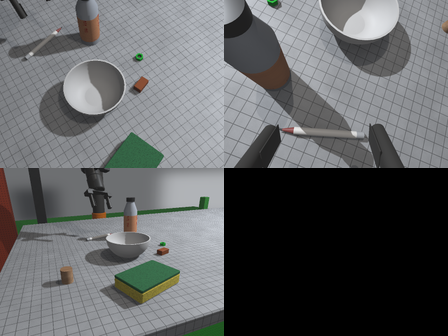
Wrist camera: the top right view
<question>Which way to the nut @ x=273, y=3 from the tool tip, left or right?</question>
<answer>left</answer>
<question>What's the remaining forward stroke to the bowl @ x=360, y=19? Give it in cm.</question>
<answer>20.2 centimeters</answer>
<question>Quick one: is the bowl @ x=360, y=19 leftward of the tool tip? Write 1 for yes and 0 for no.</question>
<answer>0</answer>
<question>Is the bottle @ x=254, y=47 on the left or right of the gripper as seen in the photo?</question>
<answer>left</answer>
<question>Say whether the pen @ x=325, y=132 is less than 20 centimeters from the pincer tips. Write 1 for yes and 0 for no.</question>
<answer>1</answer>
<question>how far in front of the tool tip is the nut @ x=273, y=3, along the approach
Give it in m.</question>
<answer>0.182 meters</answer>
